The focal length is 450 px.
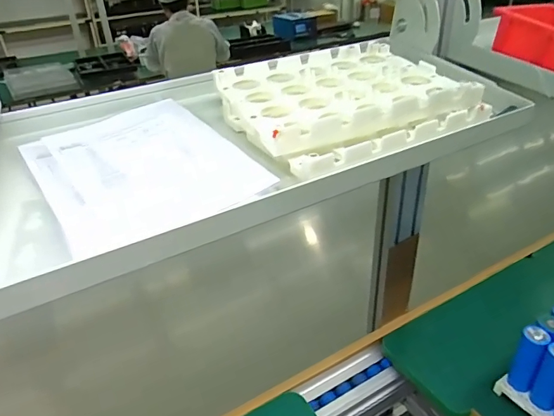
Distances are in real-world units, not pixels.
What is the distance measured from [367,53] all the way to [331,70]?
3.32 inches

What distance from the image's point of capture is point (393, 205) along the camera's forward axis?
0.835 meters

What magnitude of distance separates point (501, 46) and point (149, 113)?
52.8cm

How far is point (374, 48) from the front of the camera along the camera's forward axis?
1.891ft

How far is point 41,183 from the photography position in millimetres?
396

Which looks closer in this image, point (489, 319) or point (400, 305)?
point (489, 319)

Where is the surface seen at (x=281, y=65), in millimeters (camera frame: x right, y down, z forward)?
(5, -172, 540)

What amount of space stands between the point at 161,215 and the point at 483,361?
0.728m

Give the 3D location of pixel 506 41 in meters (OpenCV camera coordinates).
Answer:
(0.337, -0.245, 0.657)

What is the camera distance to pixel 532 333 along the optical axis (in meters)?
0.750

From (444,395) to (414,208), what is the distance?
1.173 feet

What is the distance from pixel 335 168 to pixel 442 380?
25.57 inches

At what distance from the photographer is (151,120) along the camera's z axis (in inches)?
19.24

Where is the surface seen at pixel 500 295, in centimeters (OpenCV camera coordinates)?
(43.7, 17.1, 87.4)

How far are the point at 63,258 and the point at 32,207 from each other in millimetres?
72

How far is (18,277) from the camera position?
0.325 meters

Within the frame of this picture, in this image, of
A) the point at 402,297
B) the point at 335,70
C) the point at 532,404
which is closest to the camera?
the point at 335,70

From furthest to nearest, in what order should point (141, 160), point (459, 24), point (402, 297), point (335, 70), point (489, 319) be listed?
point (402, 297)
point (489, 319)
point (459, 24)
point (335, 70)
point (141, 160)

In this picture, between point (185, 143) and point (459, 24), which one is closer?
point (185, 143)

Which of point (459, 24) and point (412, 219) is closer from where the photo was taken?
point (459, 24)

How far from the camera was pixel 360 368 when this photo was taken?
0.920 m

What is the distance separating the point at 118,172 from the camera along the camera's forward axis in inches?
16.51

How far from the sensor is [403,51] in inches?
26.37
